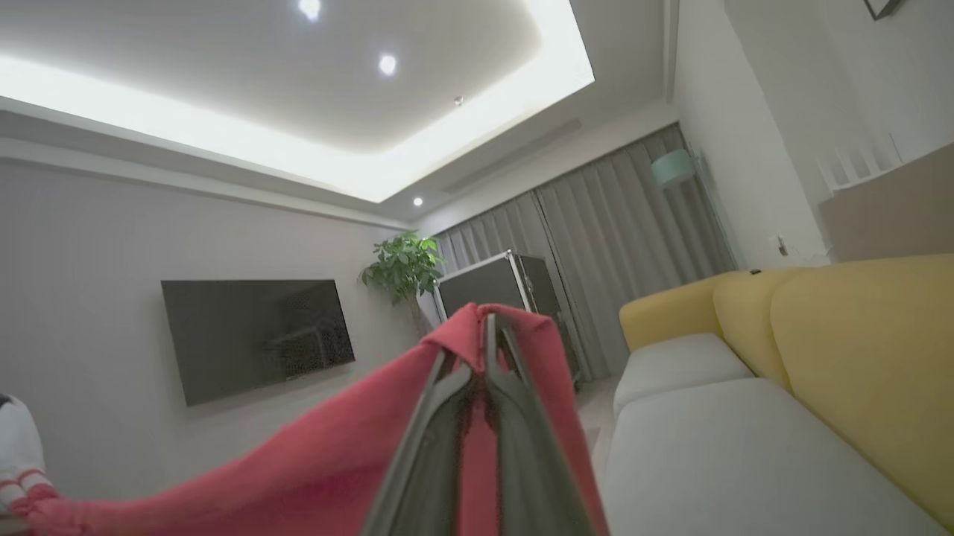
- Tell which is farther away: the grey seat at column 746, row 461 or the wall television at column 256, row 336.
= wall television
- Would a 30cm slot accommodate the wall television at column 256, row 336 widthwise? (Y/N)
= N
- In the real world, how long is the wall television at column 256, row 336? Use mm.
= 1177
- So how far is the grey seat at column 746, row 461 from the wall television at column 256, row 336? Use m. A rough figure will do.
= 2.53
